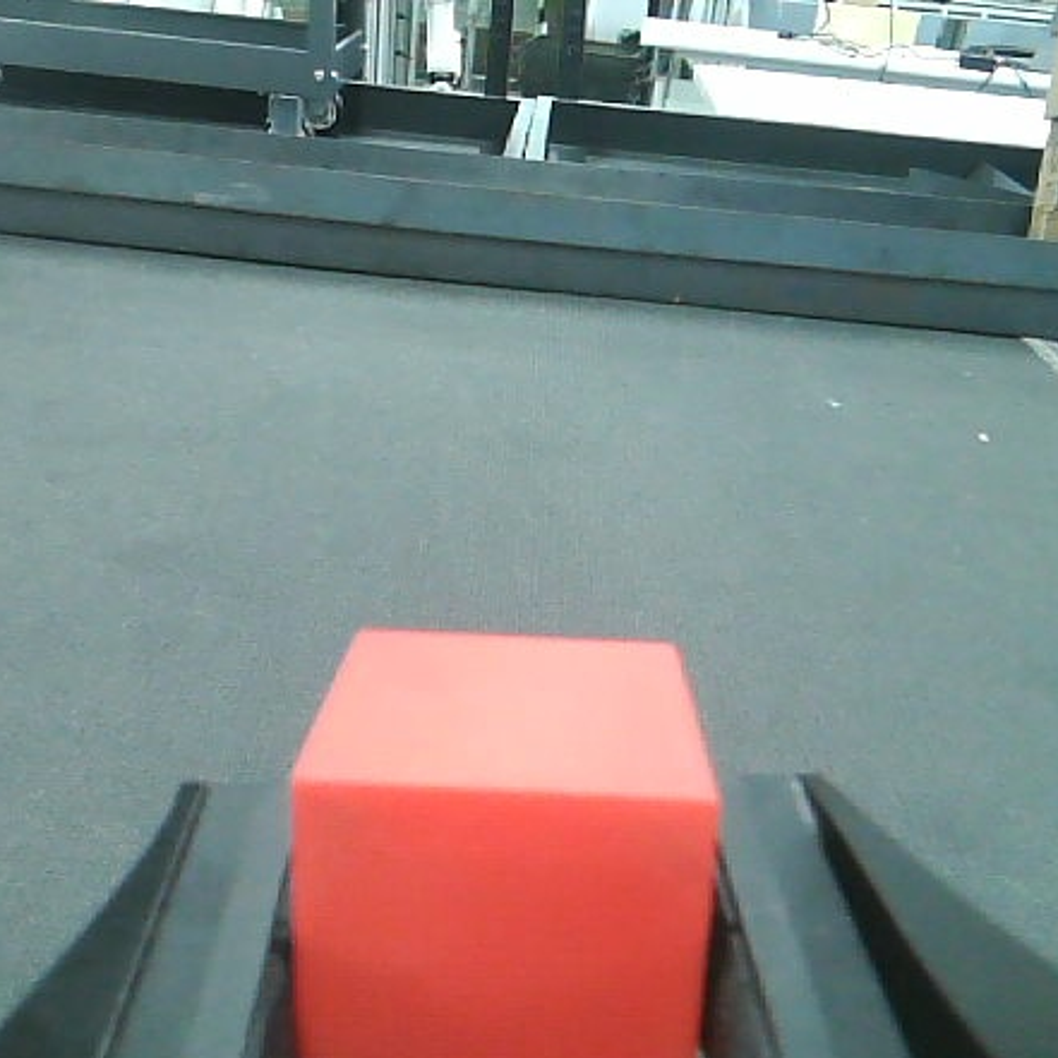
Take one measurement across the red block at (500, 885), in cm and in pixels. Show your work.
Physical size ≈ 3.3 cm
Edges: (291, 875), (715, 897)
Size in pixels = √((715 − 291)² + (897 − 875)²) = 425 px
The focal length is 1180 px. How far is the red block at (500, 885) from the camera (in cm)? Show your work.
Depth = focal length × physical size / size in pixels = 1180 × 3.3 / 425 = 9.2 cm
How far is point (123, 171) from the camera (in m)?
0.912
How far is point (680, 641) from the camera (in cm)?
53.0
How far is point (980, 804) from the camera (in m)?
0.448
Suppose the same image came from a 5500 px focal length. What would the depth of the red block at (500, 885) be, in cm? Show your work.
Depth = focal length × physical size / size in pixels = 5500 × 3.3 / 425 = 42.7 cm
